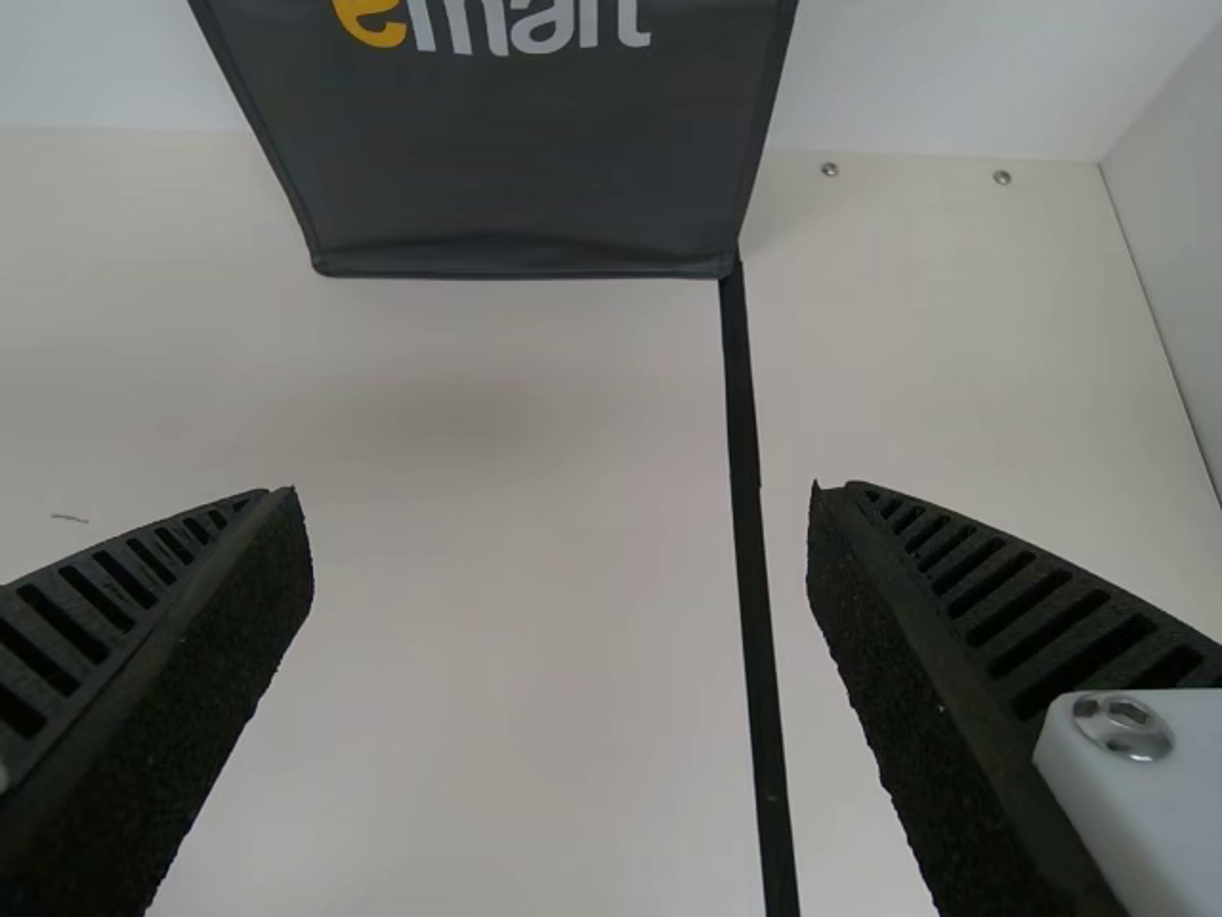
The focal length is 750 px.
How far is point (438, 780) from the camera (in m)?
0.392
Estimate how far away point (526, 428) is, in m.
0.481
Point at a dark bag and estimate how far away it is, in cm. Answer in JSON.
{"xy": [447, 138], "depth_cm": 41.5}
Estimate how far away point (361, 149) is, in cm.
42.6
